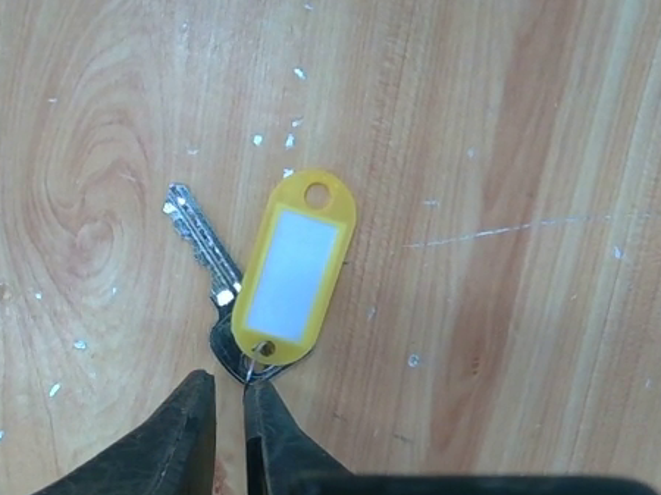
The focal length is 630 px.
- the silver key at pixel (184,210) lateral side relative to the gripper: Left.
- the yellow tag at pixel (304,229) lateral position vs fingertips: Right: 0.018 m.
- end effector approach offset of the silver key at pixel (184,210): 0.036 m.
